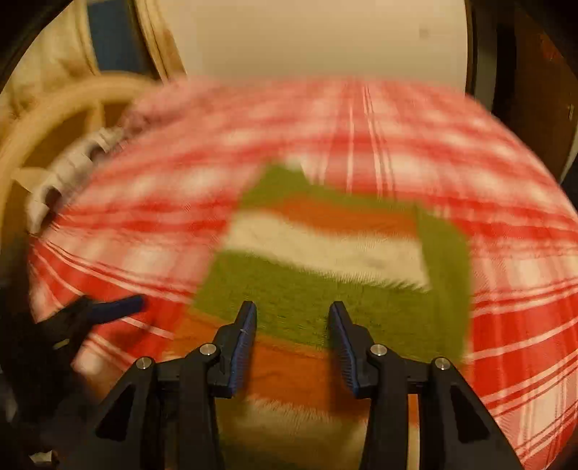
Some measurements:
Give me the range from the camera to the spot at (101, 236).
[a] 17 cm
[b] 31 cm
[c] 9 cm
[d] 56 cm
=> b
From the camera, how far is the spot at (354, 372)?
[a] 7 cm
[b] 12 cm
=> a
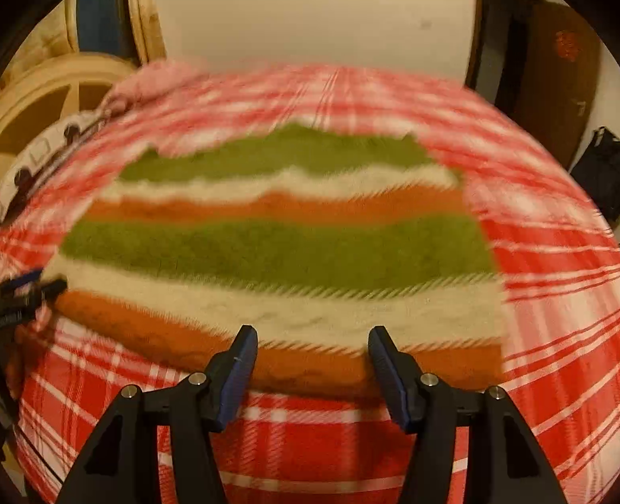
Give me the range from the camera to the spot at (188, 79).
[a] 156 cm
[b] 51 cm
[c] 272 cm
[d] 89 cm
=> d
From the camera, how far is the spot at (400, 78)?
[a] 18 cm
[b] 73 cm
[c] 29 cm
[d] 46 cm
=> b
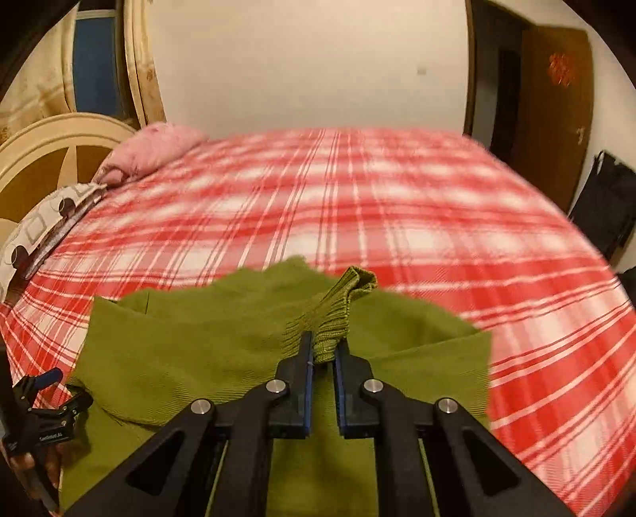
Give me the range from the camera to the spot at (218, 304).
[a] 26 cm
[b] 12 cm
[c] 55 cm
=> a
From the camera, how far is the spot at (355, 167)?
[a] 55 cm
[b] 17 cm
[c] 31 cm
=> a
